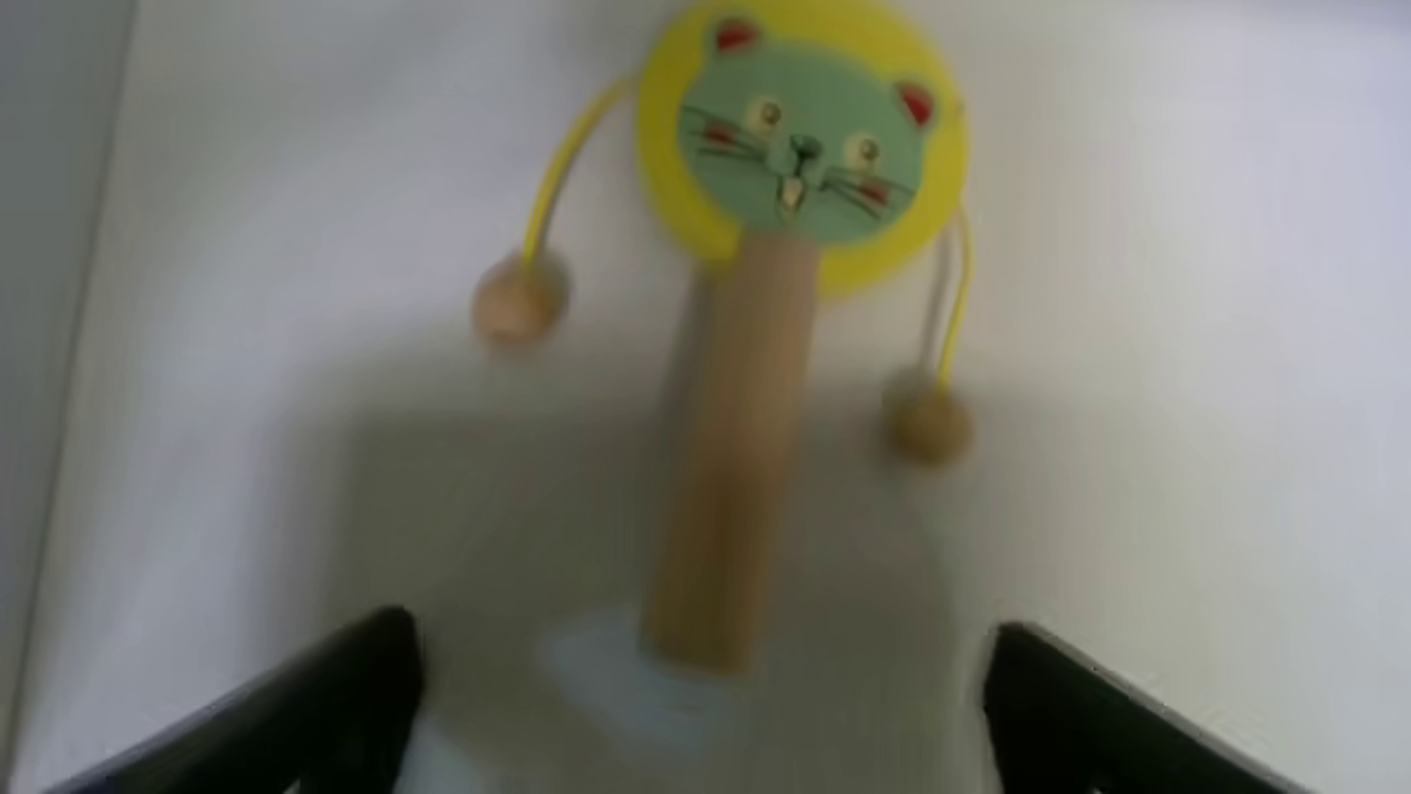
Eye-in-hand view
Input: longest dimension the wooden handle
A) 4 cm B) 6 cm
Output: B
